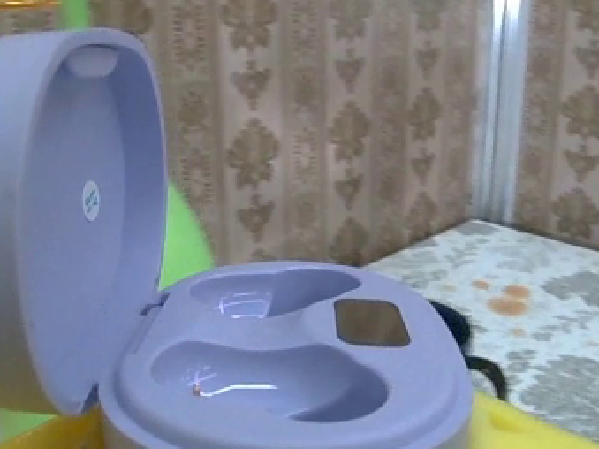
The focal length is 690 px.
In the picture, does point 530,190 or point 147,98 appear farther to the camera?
point 530,190

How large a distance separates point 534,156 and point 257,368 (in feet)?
3.068

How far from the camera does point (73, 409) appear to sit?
0.221 feet

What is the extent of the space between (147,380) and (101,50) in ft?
0.126

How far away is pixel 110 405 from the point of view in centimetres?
6.7

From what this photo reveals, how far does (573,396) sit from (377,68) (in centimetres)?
40.5

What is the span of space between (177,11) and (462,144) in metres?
0.491

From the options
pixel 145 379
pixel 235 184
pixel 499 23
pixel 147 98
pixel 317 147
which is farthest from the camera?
pixel 499 23

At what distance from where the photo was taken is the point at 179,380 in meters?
0.075

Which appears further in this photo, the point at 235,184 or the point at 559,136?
the point at 559,136

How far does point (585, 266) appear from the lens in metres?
0.813

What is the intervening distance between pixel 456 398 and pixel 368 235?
77.1 centimetres

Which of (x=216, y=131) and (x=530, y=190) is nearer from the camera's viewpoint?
(x=216, y=131)

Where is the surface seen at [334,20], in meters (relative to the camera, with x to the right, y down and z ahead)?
(0.037, -0.215, 0.715)

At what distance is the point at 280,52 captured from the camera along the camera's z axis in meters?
0.673

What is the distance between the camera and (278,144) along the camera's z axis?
2.297 feet

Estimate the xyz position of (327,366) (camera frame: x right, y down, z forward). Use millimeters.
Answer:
(3, 15, 76)

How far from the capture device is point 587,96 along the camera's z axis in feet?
2.868

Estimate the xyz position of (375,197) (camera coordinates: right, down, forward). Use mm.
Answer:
(91, -34, 833)

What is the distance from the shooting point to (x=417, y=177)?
885 mm

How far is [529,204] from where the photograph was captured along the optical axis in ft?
3.187

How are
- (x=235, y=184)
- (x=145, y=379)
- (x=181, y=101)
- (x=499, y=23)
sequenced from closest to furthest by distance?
1. (x=145, y=379)
2. (x=181, y=101)
3. (x=235, y=184)
4. (x=499, y=23)

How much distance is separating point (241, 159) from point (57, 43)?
0.609 m
